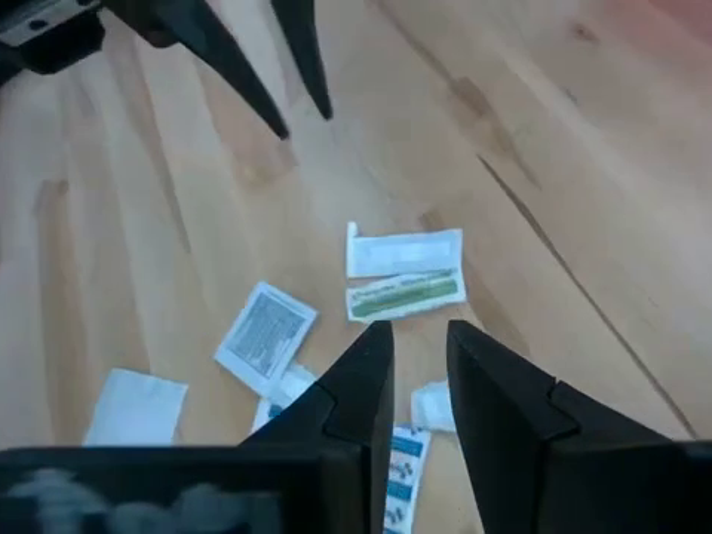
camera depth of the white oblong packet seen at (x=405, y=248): 24.6 centimeters
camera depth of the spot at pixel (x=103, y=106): 41.9 centimeters
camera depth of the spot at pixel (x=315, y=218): 27.8 centimeters
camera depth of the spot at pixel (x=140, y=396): 28.2 centimeters
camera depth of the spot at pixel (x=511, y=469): 7.4 centimeters
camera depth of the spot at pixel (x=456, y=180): 24.9 centimeters
